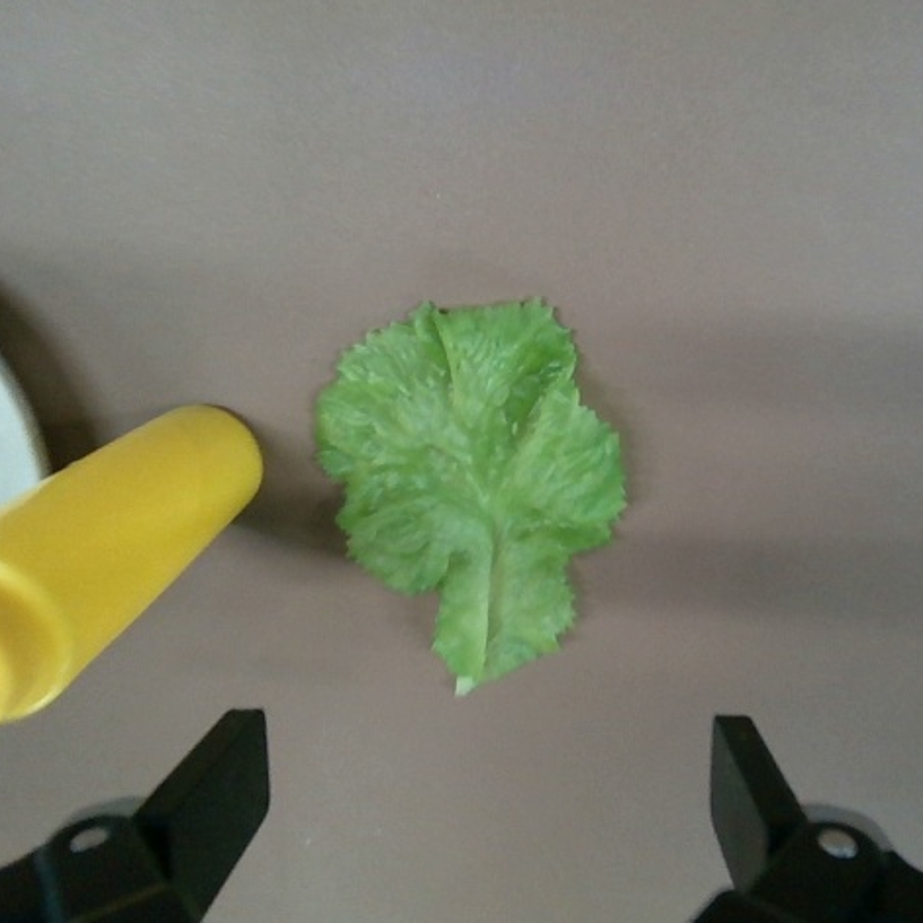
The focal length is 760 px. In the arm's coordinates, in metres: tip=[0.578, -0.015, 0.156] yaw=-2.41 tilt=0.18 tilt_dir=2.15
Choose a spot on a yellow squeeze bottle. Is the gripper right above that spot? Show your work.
Yellow squeeze bottle: at (34, 588)
Spot straight below the gripper: (523, 507)
Offset right in the picture: about -0.111 m
Offset up in the picture: about 0.023 m, after correcting for the viewing angle (in raw pixels, the point is below the landing spot)
Picture right, in the arm's axes = (cos(yaw), sin(yaw)) = (cos(-2.41), sin(-2.41)) = (-0.744, -0.668)
Picture up, in the arm's axes = (-sin(yaw), cos(yaw)) = (0.668, -0.744)
Move = offset right * picture right + offset up * picture up = -0.111 * (-0.744, -0.668) + 0.023 * (0.668, -0.744) = (0.098, 0.057) m
New position = tip + move = (0.578, -0.015) + (0.098, 0.057) = (0.676, 0.042) m
Length of the move = sqrt(0.098^2 + 0.057^2) = 0.113 m
Lined up (within 0.02 m)? 0.113 >= 0.02, so no
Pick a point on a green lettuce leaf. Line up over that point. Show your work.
Green lettuce leaf: at (469, 453)
Spot straight below the gripper: (523, 507)
Offset right in the picture: about -0.021 m
Offset up in the picture: about 0.020 m
Picture right, in the arm's axes = (cos(yaw), sin(yaw)) = (cos(-2.41), sin(-2.41)) = (-0.744, -0.668)
Picture up, in the arm's axes = (-sin(yaw), cos(yaw)) = (0.668, -0.744)
Move = offset right * picture right + offset up * picture up = -0.021 * (-0.744, -0.668) + 0.020 * (0.668, -0.744) = (0.029, -0.001) m
New position = tip + move = (0.578, -0.015) + (0.029, -0.001) = (0.607, -0.016) m
Length of the move = sqrt(0.029^2 + (-0.001)^2) = 0.029 m
Lined up before the move (within 0.02 m)? 0.029 >= 0.02, so no
